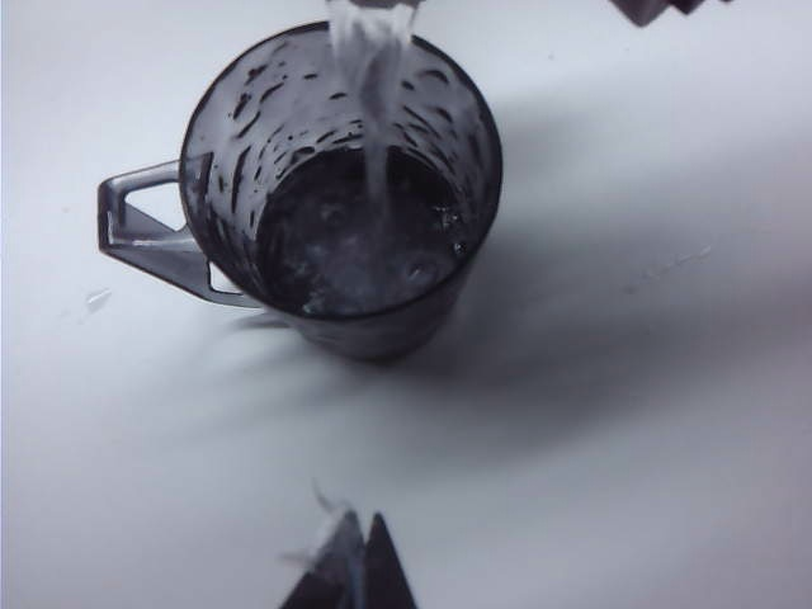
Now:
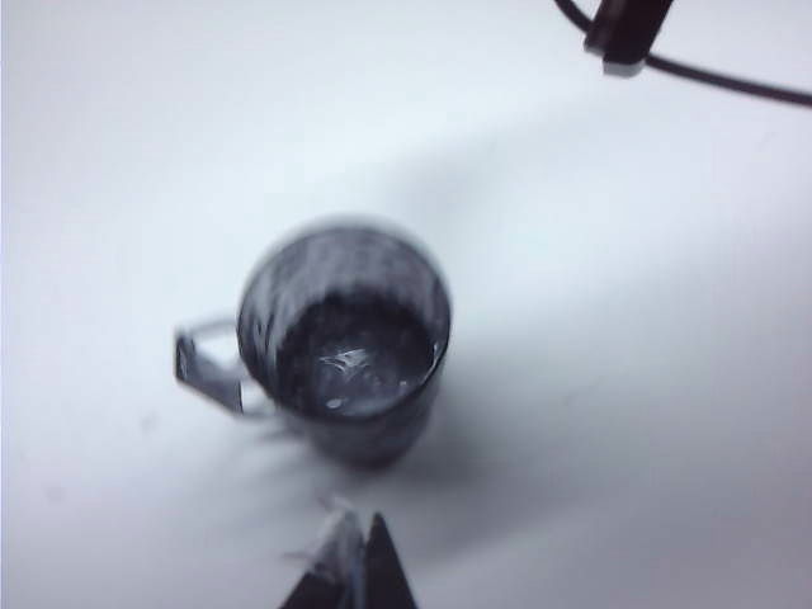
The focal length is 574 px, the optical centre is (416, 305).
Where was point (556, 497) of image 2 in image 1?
[601, 408]
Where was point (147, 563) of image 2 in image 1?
[107, 468]
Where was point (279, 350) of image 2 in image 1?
[256, 221]
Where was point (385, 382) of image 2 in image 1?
[398, 266]
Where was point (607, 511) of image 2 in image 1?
[662, 427]
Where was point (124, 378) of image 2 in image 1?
[67, 245]
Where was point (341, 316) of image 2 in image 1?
[341, 174]
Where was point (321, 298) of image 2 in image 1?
[313, 146]
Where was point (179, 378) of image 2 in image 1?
[106, 252]
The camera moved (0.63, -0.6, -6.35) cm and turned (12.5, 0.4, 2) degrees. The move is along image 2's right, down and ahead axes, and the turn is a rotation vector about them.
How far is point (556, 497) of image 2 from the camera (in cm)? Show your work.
Match in image 1: (601, 408)
Lens distortion: small
Corrected for the turn = (601, 408) rotated by (-12.5, -0.4, -2) degrees = (614, 537)
Disparity in x = 614 − 556 = 58 px
Pixels from centre = 614 − 416 = 198 px
Depth = (focal length × move right − pixels from centre × move ahead) ÷ disparity = (574 × 0.63 − 198 × (-6.35)) ÷ 58 = (361.62 − (-1257.3)) ÷ 58 = 1618.92 ÷ 58 = 27.9 cm
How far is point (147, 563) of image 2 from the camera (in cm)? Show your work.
Match in image 1: (107, 468)
Lens distortion: small
Corrected for the turn = (107, 468) rotated by (-12.5, -0.4, -2) degrees = (81, 628)
Disparity in x = 81 − 147 = -66 px
Pixels from centre = 81 − 416 = -335 px
Depth = (focal length × move right − pixels from centre × move ahead) ÷ disparity = (574 × 0.63 − (-335) × (-6.35)) ÷ (-66) = (361.62 − 2127.25) ÷ (-66) = -1765.63 ÷ (-66) = 26.8 cm
